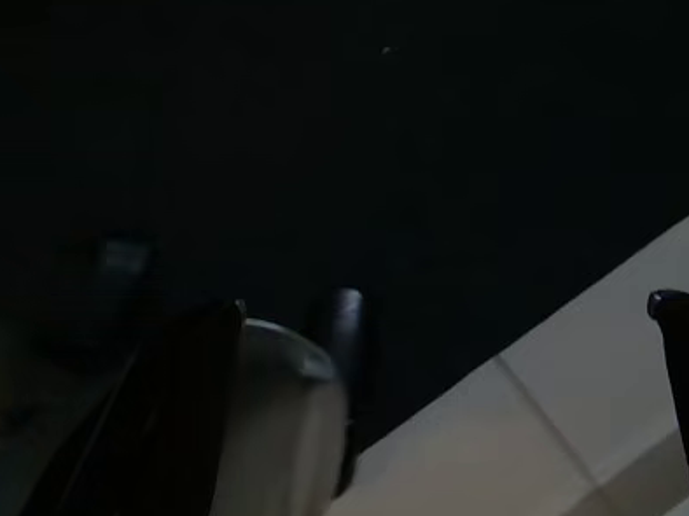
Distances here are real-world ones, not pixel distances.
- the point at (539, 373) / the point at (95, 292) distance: 424 millimeters
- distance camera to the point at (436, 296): 678 millimeters
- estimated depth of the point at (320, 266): 679 millimeters
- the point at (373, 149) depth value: 667 millimeters
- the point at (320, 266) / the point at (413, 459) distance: 202 millimeters
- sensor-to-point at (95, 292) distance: 677 millimeters
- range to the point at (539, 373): 680 millimeters
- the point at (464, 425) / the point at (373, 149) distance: 276 millimeters
